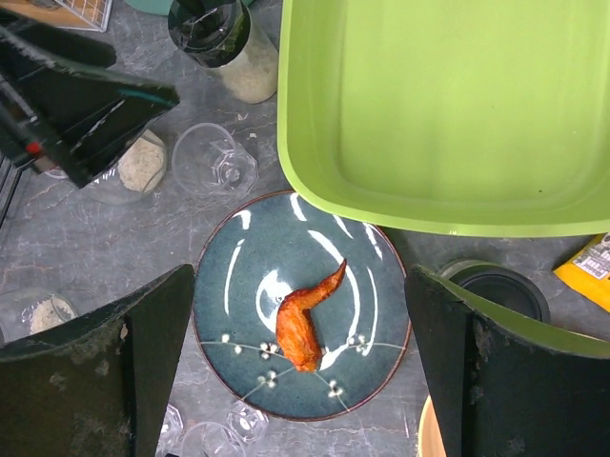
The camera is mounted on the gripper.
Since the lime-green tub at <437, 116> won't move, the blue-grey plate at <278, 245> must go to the right in the image to meet it.
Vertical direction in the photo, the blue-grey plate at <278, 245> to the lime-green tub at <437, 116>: up.
